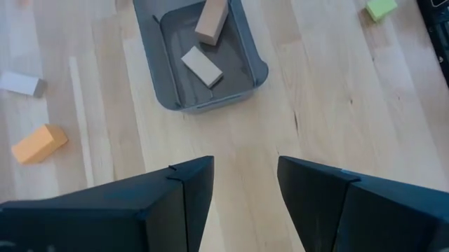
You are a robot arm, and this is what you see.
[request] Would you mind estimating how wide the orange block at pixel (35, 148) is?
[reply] 0.038 m.
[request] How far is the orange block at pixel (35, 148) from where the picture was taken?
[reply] 0.334 m.
